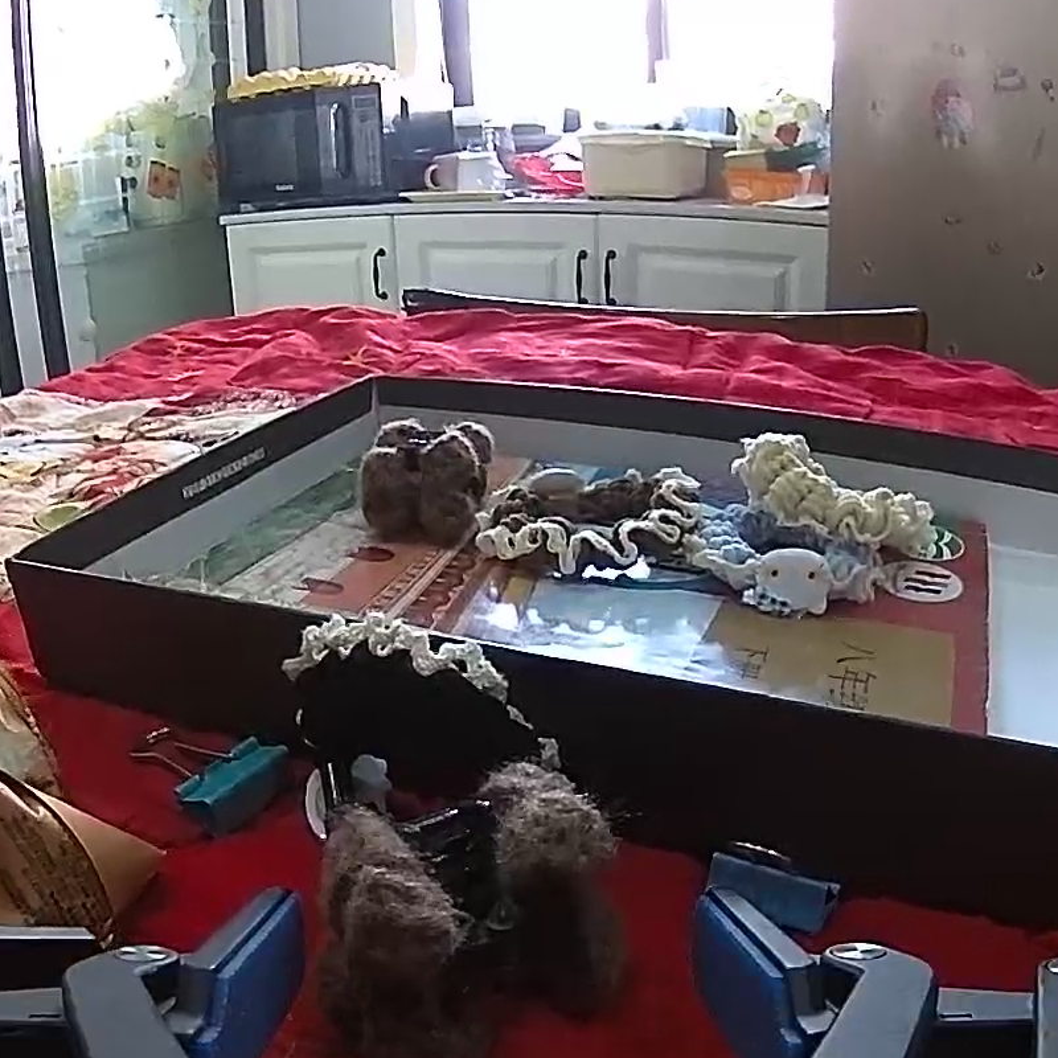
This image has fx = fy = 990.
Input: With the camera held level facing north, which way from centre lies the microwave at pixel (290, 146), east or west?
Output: west
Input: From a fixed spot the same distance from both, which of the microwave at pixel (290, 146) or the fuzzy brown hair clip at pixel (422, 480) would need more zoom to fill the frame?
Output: the fuzzy brown hair clip
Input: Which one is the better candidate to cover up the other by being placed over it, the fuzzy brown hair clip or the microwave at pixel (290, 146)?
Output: the microwave
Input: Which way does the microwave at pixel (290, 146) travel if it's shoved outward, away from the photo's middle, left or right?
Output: left
